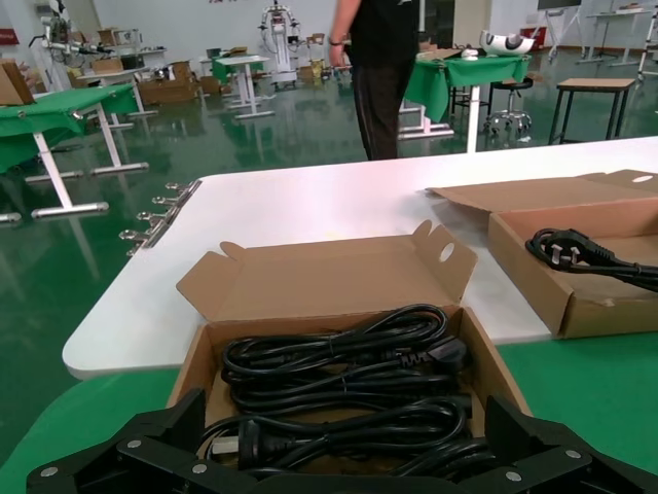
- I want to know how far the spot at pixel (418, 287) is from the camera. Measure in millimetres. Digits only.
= 402
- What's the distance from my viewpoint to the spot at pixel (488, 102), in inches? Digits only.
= 147.7
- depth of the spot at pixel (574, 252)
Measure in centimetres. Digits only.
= 37.3
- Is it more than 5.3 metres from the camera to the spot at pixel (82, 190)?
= No.
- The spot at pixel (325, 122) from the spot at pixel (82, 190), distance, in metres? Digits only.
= 2.412
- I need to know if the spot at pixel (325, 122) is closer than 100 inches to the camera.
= No.
